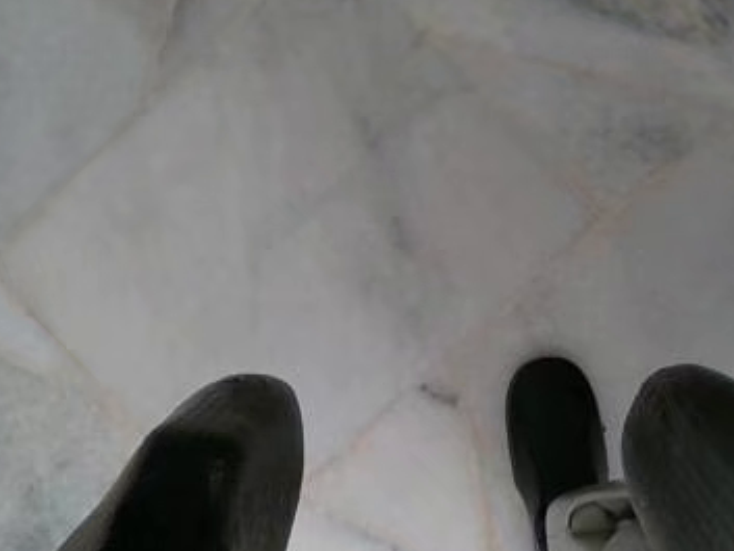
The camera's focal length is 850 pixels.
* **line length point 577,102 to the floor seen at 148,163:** 35.2 centimetres
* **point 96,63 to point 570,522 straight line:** 55.2 centimetres
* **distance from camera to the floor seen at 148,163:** 71.7 centimetres
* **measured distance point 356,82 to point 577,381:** 29.8 centimetres
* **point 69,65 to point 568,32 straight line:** 41.4 centimetres
